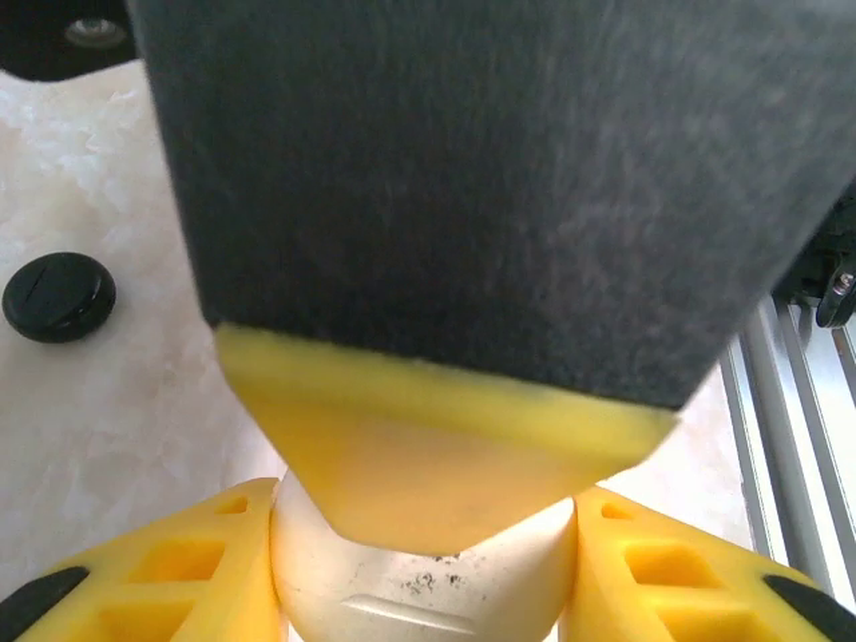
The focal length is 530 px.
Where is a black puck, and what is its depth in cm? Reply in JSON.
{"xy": [58, 298], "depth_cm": 25.2}
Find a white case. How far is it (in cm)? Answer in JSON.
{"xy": [416, 594], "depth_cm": 7.3}
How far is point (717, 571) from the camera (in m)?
0.063
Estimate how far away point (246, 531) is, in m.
0.071
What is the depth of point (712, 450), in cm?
25.9
